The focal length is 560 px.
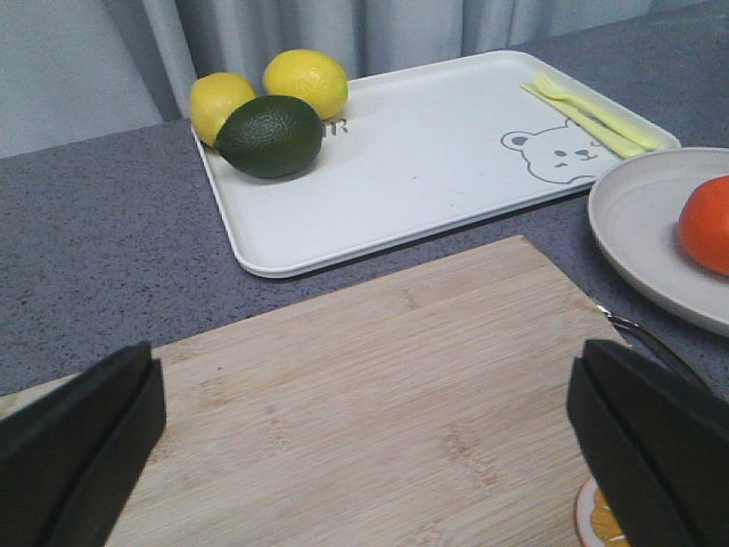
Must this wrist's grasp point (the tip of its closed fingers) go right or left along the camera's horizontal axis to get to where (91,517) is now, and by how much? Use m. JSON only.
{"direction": "left", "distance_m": 0.044}

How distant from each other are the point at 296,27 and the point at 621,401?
1.861 feet

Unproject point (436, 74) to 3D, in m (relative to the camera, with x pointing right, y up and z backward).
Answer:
(0.078, 0.190, -0.611)

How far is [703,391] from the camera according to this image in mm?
91

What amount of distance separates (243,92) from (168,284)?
0.188 meters

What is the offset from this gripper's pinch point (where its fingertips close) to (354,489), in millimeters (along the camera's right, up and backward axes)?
(-4, -73, -133)

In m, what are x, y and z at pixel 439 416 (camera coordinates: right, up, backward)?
(0.036, -0.081, -0.276)

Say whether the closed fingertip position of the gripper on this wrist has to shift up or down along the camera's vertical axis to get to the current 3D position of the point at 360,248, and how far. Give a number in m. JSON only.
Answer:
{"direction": "up", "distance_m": 0.034}

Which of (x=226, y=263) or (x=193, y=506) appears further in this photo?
(x=226, y=263)

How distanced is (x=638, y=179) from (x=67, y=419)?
0.442m

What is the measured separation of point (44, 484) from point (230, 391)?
0.714 feet

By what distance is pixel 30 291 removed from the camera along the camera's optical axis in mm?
378

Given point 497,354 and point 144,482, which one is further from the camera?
point 497,354

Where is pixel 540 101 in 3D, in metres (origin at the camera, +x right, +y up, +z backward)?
(0.173, 0.146, -0.556)

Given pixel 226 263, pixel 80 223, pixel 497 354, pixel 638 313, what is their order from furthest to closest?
pixel 80 223
pixel 226 263
pixel 638 313
pixel 497 354

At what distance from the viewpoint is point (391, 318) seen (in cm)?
32.8

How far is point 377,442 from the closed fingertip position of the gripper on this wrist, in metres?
0.161

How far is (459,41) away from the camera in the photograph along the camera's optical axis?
2.140 ft

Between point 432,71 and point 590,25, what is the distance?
0.257 metres

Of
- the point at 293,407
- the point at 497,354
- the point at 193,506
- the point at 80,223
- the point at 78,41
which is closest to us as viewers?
the point at 193,506

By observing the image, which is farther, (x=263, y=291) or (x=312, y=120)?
(x=312, y=120)

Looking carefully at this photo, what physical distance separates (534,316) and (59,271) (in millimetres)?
317

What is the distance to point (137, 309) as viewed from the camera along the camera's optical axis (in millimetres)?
361

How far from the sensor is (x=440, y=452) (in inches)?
10.30

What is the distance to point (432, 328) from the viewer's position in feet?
1.051

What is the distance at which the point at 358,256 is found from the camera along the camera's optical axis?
0.391 meters

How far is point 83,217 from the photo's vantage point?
1.446ft
